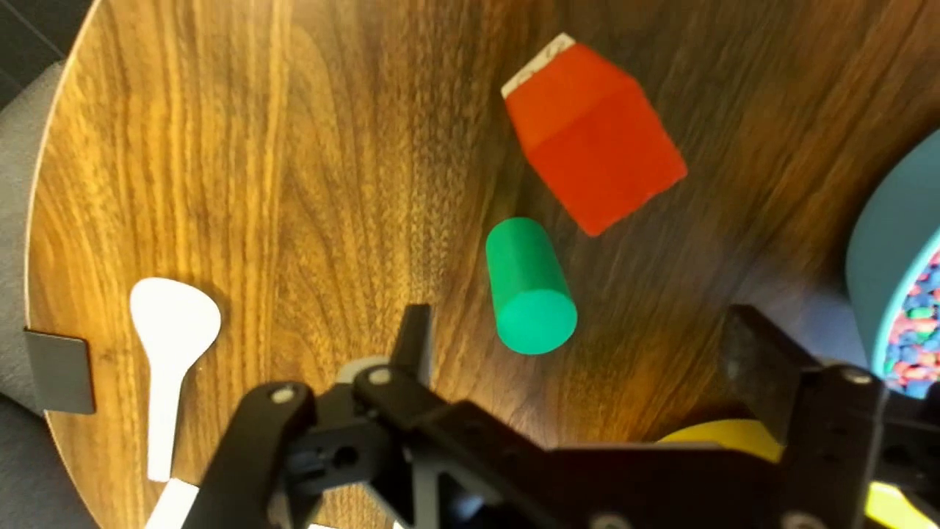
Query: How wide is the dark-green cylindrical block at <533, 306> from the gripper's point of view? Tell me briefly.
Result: About 2.7 cm across.
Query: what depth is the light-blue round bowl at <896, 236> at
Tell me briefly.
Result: Roughly 19.9 cm.
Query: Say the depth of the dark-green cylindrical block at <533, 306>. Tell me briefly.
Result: 18.4 cm from the camera.
